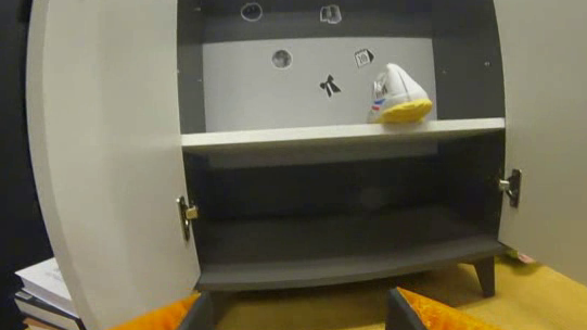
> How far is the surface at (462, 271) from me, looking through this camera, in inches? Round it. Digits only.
22
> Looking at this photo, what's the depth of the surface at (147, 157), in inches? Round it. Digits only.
12
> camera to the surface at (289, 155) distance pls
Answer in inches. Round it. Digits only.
26
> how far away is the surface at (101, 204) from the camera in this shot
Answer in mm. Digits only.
214
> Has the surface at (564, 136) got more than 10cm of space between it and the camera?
Yes.
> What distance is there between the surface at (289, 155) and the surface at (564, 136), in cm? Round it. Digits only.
47
